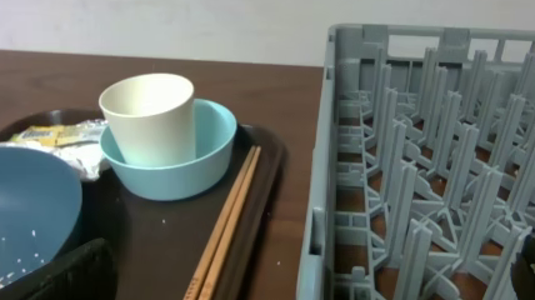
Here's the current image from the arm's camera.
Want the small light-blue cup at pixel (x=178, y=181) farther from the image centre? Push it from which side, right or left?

Right

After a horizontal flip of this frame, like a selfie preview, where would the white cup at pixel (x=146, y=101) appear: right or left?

Right

